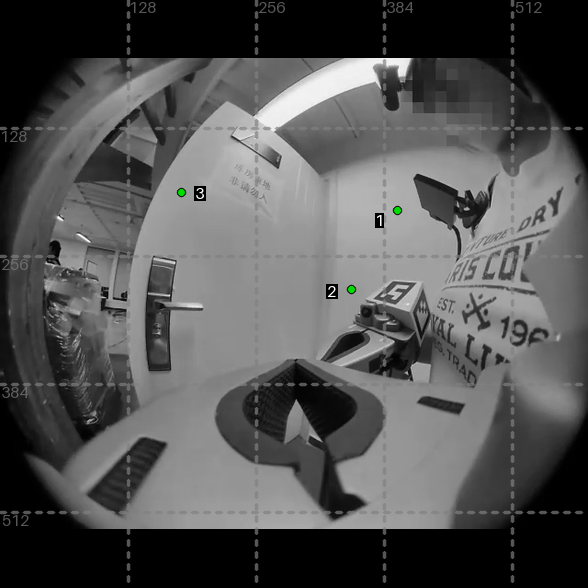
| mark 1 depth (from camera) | 675 millimeters |
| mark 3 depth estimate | 322 millimeters |
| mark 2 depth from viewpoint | 811 millimeters |
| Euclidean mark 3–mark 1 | 1095 millimeters |
